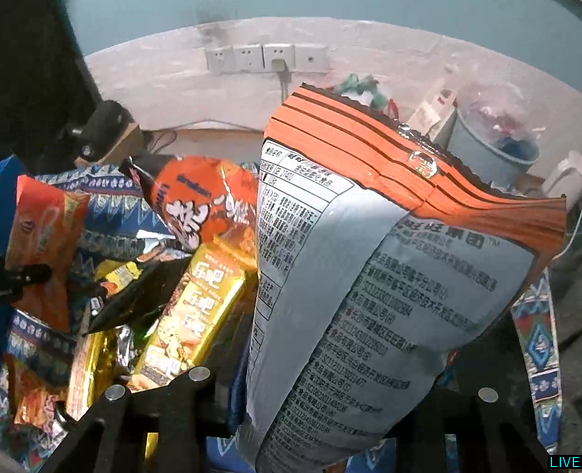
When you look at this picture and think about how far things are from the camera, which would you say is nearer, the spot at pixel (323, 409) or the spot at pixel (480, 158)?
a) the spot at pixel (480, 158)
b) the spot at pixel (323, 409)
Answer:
b
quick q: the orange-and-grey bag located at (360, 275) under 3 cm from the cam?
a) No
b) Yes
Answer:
a
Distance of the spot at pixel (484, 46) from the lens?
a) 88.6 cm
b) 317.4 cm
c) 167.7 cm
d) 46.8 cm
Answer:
d
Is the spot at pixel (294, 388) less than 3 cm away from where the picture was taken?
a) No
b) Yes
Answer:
a
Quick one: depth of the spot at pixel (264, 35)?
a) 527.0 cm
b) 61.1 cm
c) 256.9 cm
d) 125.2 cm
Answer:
b
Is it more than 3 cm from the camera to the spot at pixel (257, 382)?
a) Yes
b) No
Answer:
a
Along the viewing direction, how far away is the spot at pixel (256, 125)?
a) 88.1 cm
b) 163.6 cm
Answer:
a
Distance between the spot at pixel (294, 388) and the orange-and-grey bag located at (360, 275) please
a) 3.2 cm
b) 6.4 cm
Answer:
a
